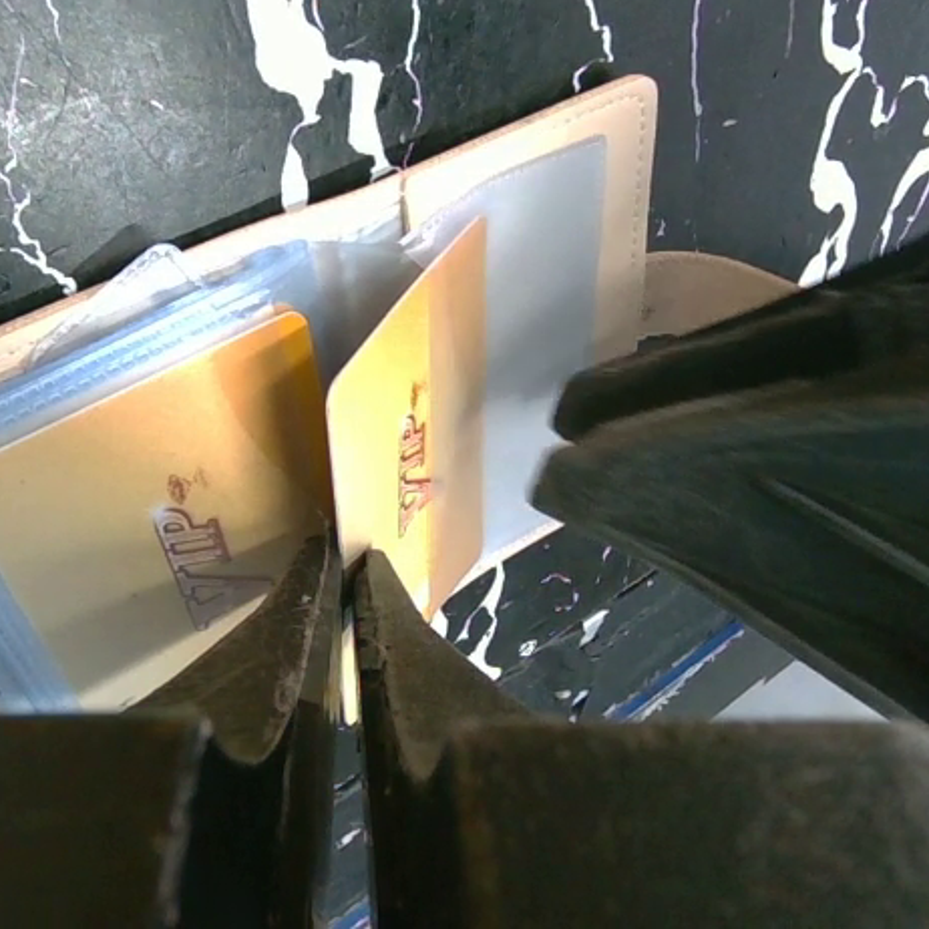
To grasp the tan credit card near [145, 511], the jaws have to slide left.
From where the picture was taken, the tan credit card near [145, 511] is about 13.2 centimeters away.
